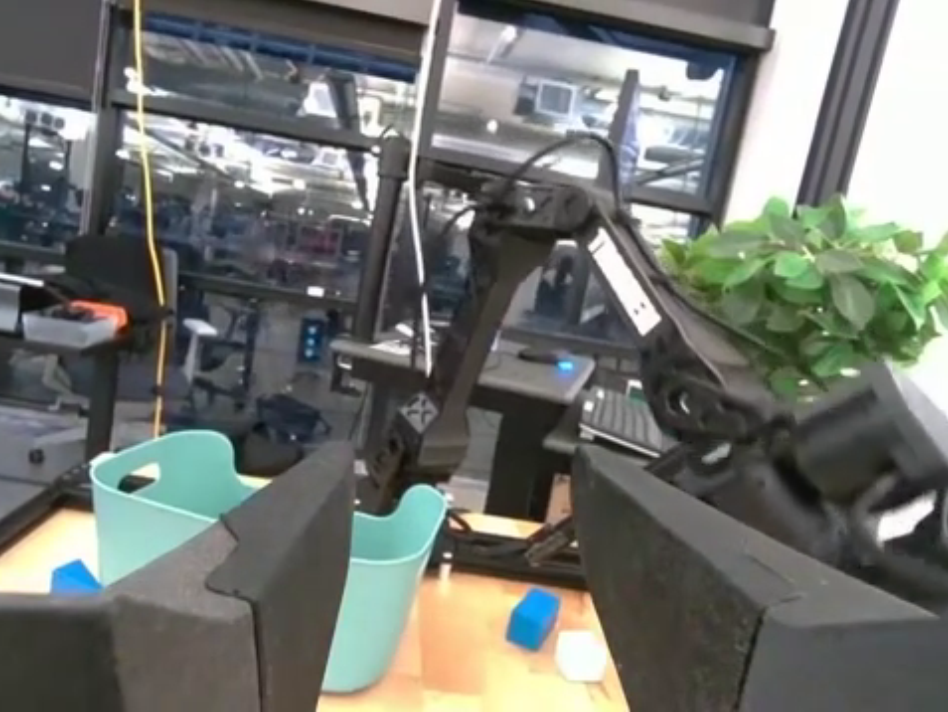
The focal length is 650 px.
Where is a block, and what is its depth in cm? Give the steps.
Location: (533, 615)
Edges: (523, 647), (542, 591)
Size in pixels = sqrt((542 - 523)^2 + (647 - 591)^2) = 59 px
Actual size: about 5.6 cm
Depth = focal length * actual size / size in pixels = 650 * 5.6 / 59 = 61.7 cm
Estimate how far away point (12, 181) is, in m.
3.27
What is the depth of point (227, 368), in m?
3.45
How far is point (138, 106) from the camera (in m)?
3.08
